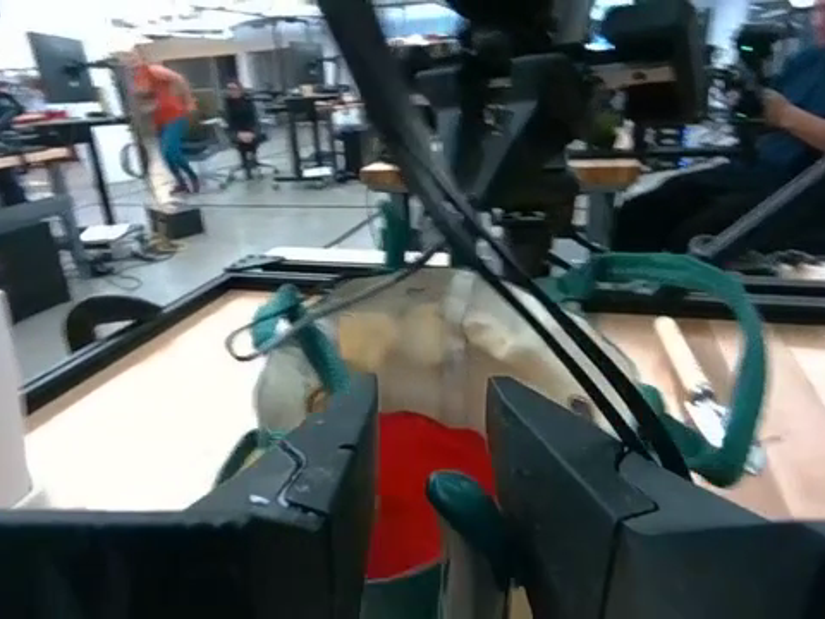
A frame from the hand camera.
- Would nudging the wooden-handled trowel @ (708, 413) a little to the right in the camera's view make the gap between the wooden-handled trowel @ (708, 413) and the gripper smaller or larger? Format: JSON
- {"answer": "larger"}
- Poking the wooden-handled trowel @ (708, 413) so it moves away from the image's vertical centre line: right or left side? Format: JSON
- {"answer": "left"}
